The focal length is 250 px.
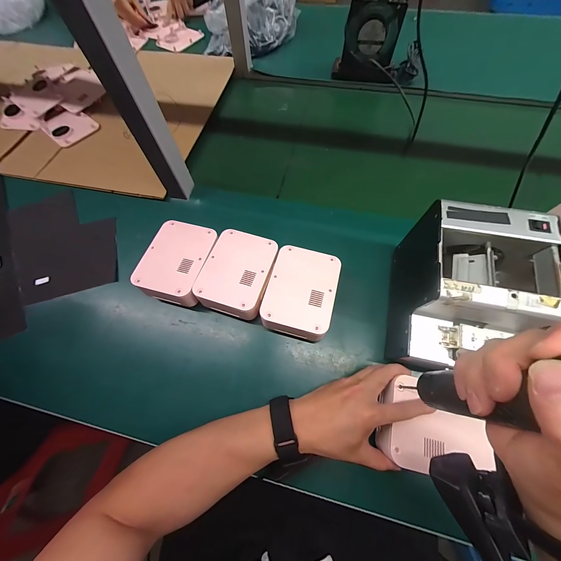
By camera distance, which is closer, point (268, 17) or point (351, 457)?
point (351, 457)

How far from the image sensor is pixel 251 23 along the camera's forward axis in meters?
0.668

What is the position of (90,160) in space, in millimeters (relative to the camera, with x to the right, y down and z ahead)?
(-474, -298, 612)

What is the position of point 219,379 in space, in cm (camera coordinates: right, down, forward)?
(-9.1, 14.8, 36.7)

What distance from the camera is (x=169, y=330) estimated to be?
393mm

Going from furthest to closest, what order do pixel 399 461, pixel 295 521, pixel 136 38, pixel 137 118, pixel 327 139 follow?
pixel 136 38
pixel 327 139
pixel 295 521
pixel 137 118
pixel 399 461

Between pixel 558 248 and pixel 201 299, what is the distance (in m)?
0.431

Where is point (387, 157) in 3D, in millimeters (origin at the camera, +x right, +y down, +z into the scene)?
(242, -278, 554)

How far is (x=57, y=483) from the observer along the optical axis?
904 mm

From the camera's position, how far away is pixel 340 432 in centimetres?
26.5

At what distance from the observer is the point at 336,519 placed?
0.383 metres

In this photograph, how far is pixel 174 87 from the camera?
482 millimetres

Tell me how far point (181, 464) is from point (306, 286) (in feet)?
0.833

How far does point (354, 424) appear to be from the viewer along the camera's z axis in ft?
0.867

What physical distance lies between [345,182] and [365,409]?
1.618ft

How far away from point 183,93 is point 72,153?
309 millimetres

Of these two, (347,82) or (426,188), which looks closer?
(426,188)

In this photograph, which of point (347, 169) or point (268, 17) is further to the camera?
point (268, 17)

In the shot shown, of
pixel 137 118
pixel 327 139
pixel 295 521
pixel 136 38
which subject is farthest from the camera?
pixel 136 38

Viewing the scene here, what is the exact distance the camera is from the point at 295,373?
36.8 centimetres

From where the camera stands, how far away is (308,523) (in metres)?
0.384

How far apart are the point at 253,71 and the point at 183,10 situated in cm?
38.0

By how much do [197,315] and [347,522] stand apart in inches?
15.76
